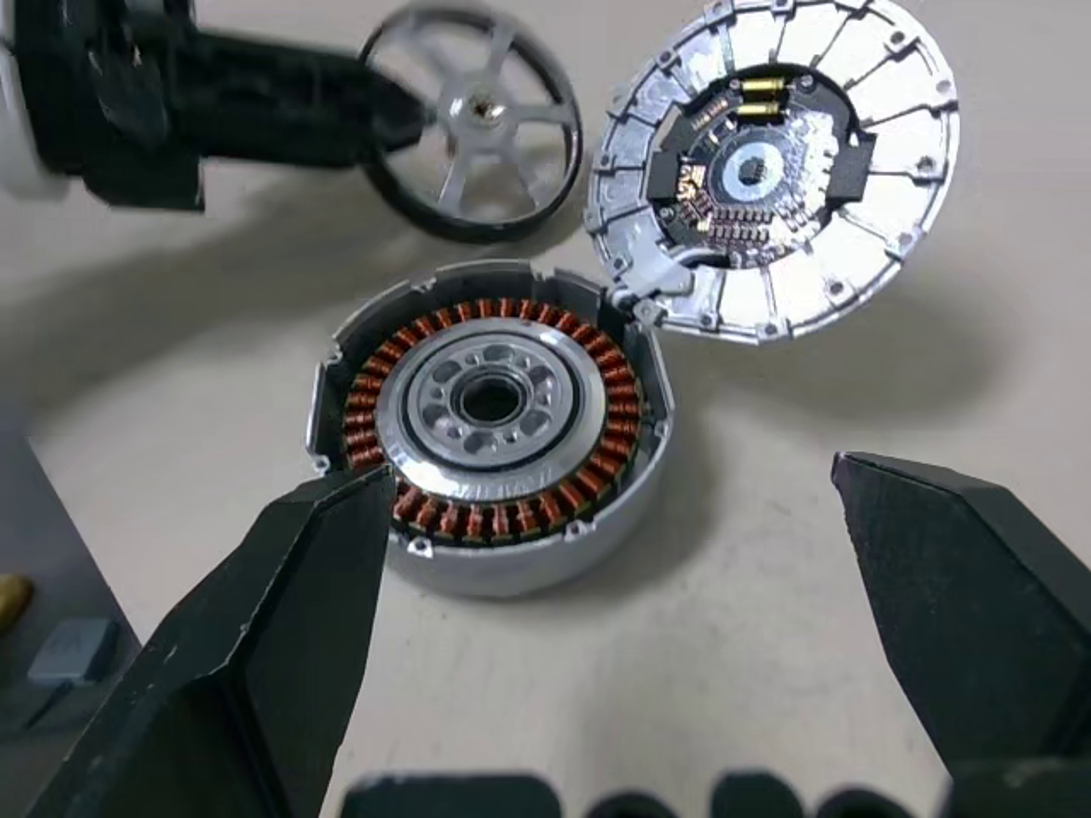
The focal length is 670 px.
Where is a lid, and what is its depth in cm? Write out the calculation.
Position in the image: (774, 162)
Opposite edges: (594, 172), (952, 172)
Size in the image = 952 - 594 = 358 px
Real size ≈ 9.1 cm
Distance = focal length · real size / size in the image = 670 · 9.1 / 358 = 17.0 cm
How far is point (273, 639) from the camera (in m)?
0.06
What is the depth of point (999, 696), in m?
0.07
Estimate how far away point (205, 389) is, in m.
0.21
